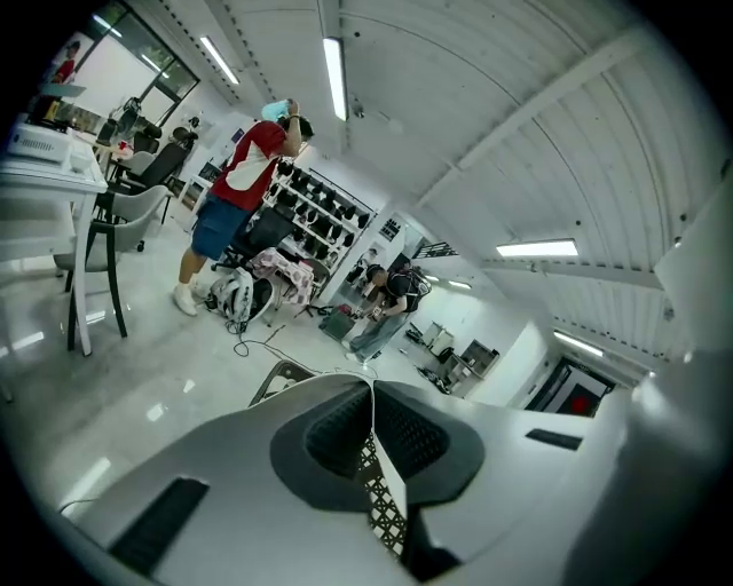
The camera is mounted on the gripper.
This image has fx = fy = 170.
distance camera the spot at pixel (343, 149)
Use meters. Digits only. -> 3.17
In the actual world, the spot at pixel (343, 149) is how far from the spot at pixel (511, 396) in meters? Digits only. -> 7.56
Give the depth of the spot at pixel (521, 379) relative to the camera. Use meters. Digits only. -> 3.54
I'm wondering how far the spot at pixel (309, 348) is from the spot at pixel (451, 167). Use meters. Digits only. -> 3.18
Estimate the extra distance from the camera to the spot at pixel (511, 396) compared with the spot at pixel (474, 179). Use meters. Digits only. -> 1.57
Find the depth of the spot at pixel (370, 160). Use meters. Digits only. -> 3.28
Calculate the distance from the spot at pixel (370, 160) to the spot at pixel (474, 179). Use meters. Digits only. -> 2.31
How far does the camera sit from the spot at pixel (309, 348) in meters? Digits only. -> 2.11
